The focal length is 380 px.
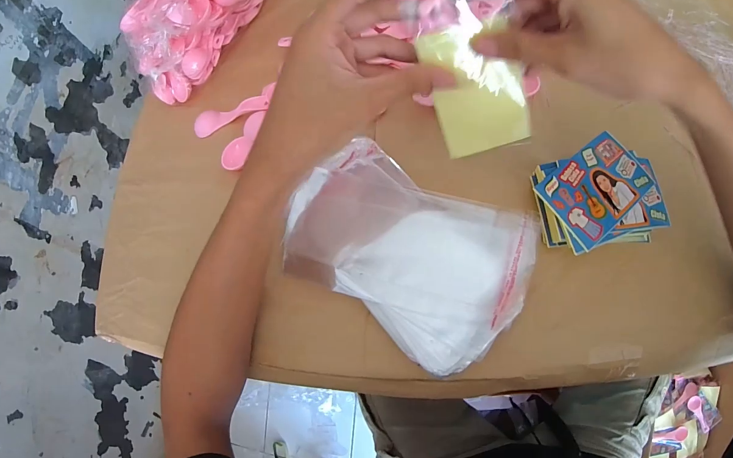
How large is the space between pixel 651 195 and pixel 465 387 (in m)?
0.204

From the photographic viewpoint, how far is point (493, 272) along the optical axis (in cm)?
24.7

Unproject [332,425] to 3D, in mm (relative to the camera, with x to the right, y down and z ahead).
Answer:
(-110, 615, 1054)

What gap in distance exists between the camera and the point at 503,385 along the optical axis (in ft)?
0.796

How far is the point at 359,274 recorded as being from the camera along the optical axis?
0.276 m

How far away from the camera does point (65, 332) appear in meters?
0.704

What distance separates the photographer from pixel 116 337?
340 mm

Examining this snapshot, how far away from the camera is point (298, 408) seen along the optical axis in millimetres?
1061

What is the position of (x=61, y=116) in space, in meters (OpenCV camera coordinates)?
(-0.777, -0.282, 0.682)

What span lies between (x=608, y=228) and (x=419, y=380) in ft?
0.571

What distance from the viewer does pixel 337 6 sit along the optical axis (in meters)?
0.180

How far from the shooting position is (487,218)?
0.861 ft

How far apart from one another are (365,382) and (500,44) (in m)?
0.249

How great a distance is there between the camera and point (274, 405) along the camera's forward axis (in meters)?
1.083

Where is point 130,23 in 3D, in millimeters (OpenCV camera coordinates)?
(-285, -244, 331)
